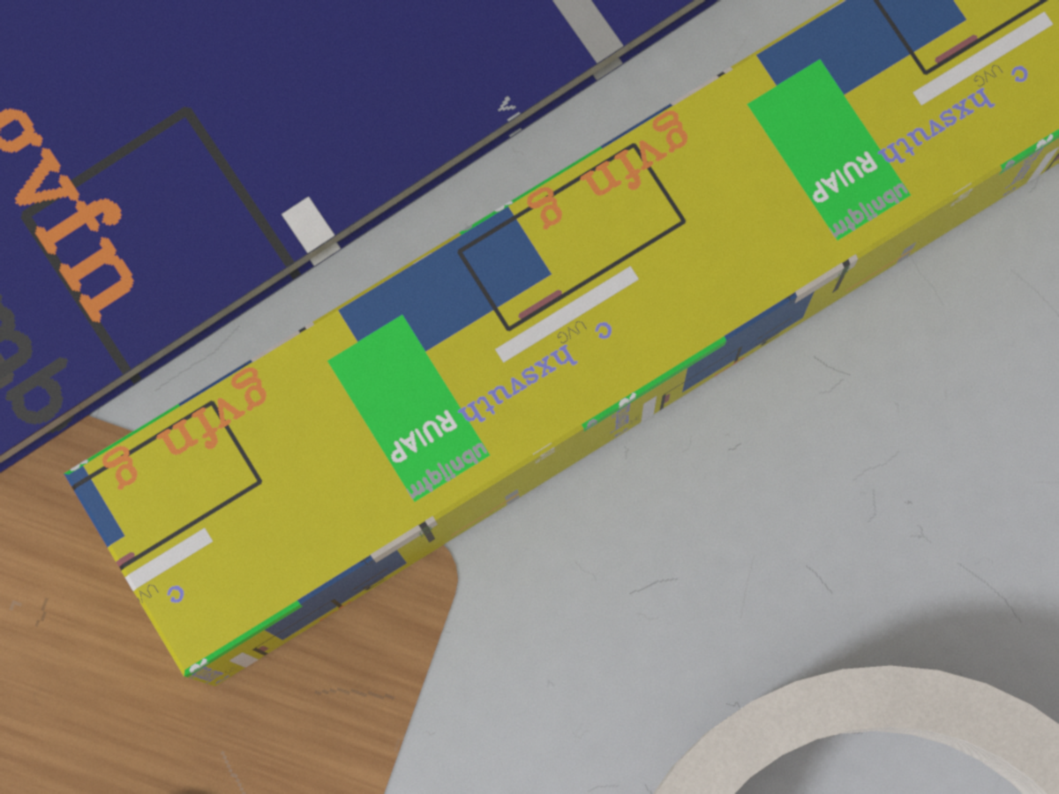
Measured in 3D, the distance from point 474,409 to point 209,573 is 54 mm.
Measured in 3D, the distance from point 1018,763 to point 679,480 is 82 mm.
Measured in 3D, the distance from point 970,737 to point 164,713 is 147 mm.
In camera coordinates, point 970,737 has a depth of 422 mm.
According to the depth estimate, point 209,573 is 417 mm from the camera.
